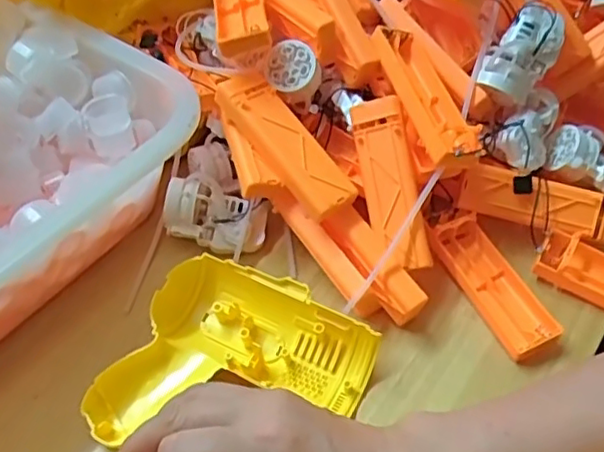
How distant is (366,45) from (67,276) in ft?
0.792

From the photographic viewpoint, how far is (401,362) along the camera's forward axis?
379 mm

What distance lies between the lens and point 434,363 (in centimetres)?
37.9

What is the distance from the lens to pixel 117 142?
1.378 feet

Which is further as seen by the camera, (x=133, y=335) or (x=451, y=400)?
(x=133, y=335)

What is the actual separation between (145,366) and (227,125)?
0.529 feet

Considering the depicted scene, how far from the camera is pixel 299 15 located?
0.424 metres

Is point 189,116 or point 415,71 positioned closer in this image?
point 189,116

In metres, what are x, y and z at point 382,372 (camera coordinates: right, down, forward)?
(0.048, 0.087, 0.374)

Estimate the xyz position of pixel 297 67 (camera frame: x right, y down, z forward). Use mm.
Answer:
(-3, -103, 410)

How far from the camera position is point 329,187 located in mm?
381

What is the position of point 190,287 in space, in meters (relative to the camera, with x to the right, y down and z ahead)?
(-0.067, 0.037, 0.382)

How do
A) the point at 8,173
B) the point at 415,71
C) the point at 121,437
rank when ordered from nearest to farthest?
the point at 121,437 → the point at 8,173 → the point at 415,71

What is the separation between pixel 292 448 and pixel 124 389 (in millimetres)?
135

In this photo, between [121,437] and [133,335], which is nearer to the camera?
[121,437]

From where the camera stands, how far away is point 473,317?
39.9 cm

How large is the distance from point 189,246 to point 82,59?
152mm

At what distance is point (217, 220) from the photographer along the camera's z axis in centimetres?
42.2

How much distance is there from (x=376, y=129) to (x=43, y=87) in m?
0.226

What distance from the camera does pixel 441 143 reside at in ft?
1.224

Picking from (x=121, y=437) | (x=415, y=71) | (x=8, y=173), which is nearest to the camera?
(x=121, y=437)

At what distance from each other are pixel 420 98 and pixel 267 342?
0.584ft

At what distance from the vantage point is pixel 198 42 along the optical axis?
471 mm
